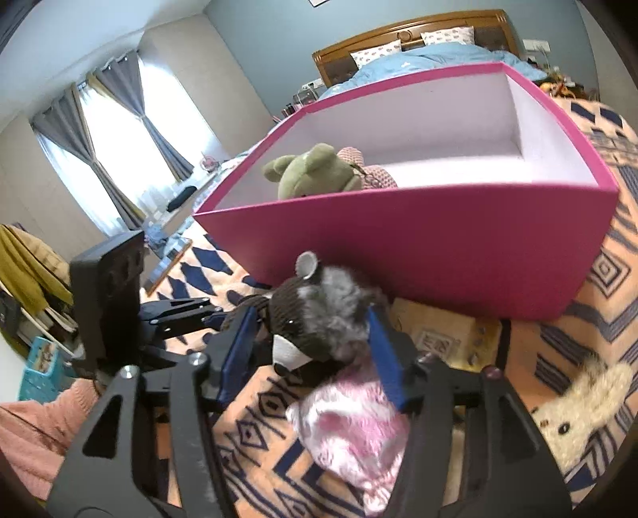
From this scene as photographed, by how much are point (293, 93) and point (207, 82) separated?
964mm

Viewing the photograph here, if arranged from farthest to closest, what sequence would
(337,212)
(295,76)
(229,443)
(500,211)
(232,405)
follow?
(295,76) > (232,405) > (229,443) > (337,212) > (500,211)

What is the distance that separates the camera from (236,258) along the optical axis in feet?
0.769

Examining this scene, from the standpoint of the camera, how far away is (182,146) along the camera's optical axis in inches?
87.25

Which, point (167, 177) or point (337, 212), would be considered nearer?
point (337, 212)

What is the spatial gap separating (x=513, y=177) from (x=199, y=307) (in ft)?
1.146

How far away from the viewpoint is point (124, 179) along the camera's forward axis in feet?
6.046

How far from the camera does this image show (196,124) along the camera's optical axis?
2.164 meters

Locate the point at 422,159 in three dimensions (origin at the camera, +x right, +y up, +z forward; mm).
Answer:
(145, 116, 277)

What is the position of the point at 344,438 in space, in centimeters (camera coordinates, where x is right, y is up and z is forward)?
(1.9, -9.9, 9.9)

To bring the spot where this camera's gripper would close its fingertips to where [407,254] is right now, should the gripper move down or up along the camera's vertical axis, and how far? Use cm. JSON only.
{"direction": "up", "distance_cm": 3.4}

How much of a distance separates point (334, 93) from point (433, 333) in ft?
5.831

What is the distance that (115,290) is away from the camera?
0.124m

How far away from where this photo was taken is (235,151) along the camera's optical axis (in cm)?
242.7

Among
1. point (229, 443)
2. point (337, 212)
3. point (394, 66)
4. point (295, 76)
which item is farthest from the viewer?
point (295, 76)

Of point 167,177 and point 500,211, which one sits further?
point 167,177

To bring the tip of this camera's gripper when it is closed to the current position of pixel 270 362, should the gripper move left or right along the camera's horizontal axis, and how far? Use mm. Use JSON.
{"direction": "left", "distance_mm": 28}

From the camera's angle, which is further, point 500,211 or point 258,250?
point 258,250

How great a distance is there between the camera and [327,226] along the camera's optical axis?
0.414ft

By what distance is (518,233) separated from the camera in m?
0.071

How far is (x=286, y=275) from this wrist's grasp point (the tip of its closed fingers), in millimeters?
83

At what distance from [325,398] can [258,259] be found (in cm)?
12.9

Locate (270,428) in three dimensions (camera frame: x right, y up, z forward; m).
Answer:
(-0.029, -0.135, 0.148)

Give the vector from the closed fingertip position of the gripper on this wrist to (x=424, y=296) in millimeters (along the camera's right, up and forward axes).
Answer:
(70, 7, 8)

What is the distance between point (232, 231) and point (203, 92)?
8.720ft

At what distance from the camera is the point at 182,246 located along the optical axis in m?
0.481

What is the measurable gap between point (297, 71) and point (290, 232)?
2.641 meters
